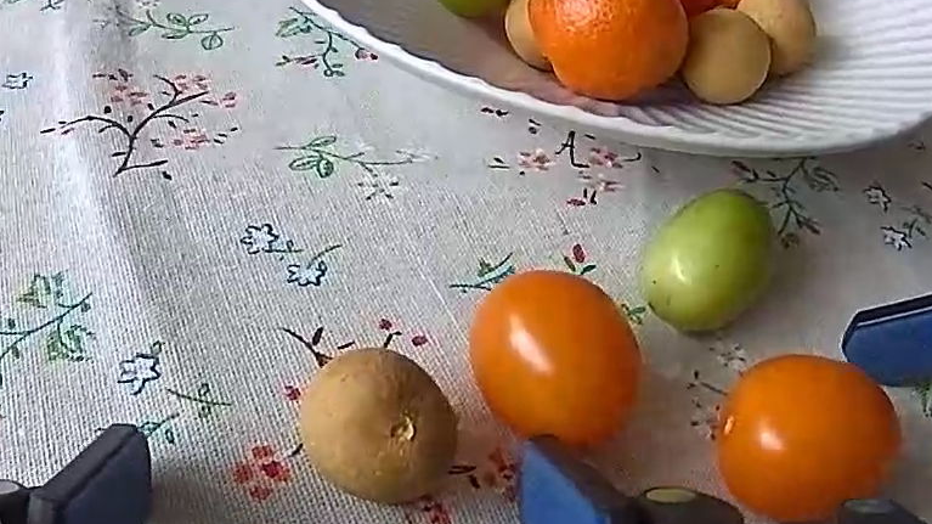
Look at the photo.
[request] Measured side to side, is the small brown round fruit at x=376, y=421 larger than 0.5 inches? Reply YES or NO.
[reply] YES
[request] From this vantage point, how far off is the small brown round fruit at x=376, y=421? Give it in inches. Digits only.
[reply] 5.7
